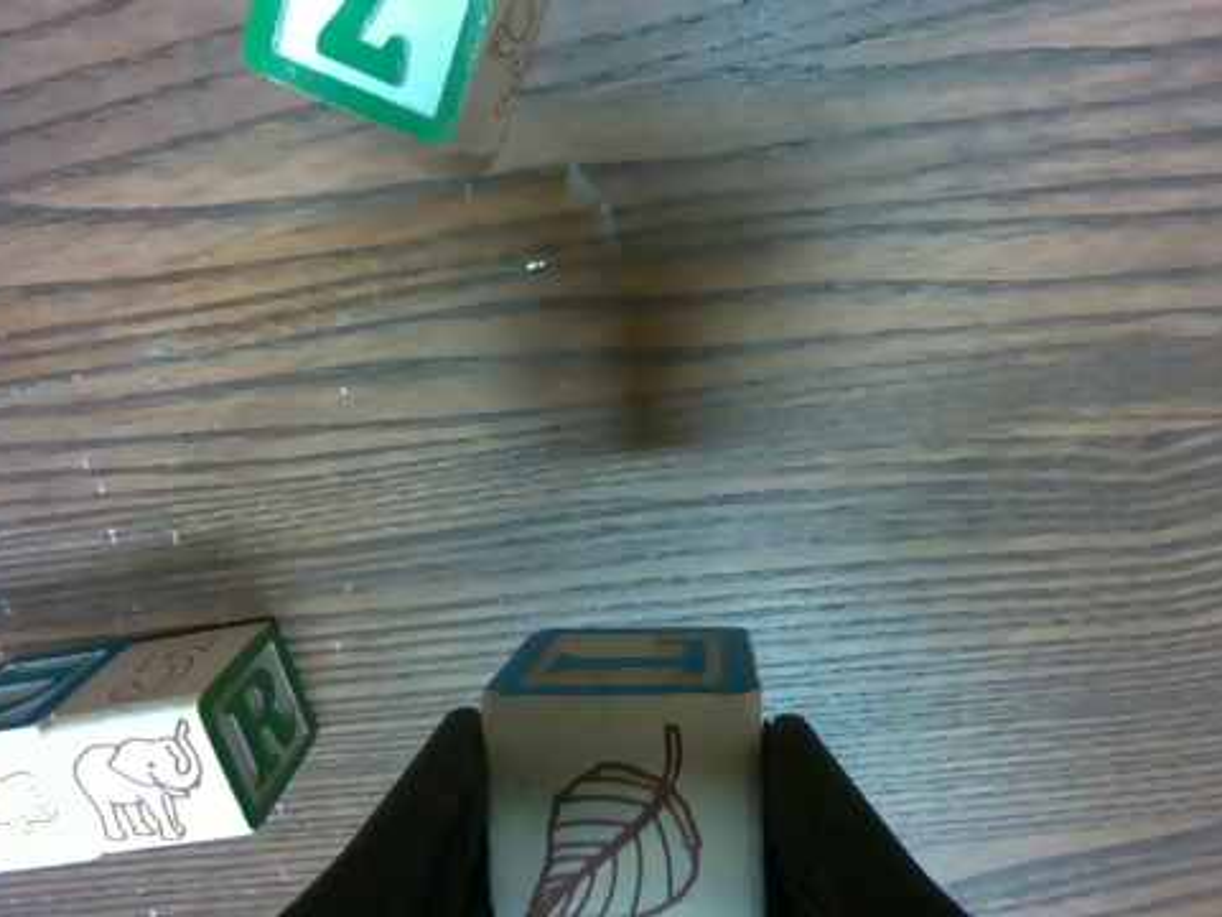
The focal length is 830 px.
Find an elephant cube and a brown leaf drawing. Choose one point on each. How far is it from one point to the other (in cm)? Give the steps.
Elephant cube: at (184, 734), depth ~ 14.3 cm
Brown leaf drawing: at (625, 839), depth ~ 8.4 cm
Difference across the image ~ 8.0 cm
Depth difference = 14.3 - 8.4 = 5.9 cm
Distance = sqrt(difference across the image**2 + depth difference**2) = sqrt(8.0**2 + 5.9**2) = 9.9 cm
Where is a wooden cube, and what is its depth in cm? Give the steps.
Location: (619, 709)
Edges: (490, 773), (759, 773)
Size in the image = 759 - 490 = 269 px
Physical size ~ 2.8 cm
Distance = focal length * physical size / size in the image = 830 * 2.8 / 269 = 8.6 cm
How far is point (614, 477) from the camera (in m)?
0.16
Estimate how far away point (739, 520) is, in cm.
15.9
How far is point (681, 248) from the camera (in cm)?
14.3
